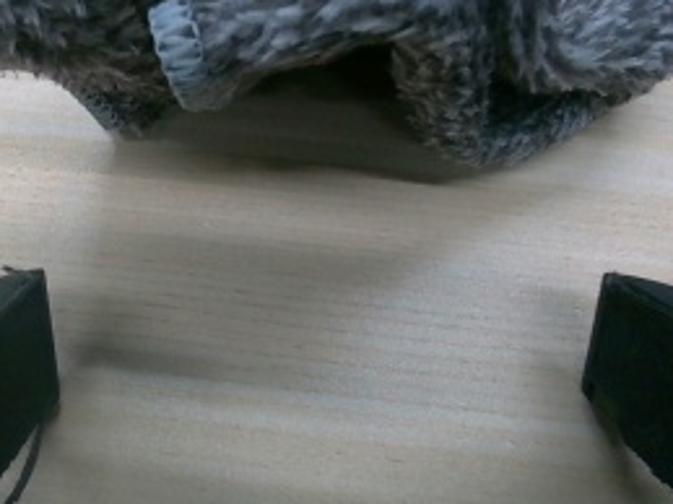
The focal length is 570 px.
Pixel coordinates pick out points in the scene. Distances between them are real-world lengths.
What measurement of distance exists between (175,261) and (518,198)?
0.234ft

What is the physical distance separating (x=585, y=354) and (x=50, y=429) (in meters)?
0.10

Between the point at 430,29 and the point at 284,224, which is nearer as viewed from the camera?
the point at 430,29

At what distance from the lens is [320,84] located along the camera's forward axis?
13.2 cm

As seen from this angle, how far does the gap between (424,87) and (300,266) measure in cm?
4.0

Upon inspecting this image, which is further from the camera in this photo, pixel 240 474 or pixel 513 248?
pixel 513 248

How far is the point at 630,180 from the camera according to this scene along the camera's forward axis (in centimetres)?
12.7

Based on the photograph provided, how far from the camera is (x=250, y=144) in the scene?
0.402ft

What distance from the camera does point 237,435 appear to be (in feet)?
0.31

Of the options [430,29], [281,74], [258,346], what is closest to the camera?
[430,29]

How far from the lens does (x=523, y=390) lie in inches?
4.09

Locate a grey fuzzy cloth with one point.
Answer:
(292, 32)

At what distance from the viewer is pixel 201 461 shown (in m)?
0.09

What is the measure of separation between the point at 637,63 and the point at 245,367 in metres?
0.09

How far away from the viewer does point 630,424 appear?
0.275 feet

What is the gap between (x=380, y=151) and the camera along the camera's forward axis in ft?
0.41

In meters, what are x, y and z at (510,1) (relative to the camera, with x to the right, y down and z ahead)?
(0.027, -0.040, 0.093)

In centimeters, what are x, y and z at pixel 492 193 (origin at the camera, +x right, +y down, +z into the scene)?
(3.2, -1.2, 12.2)
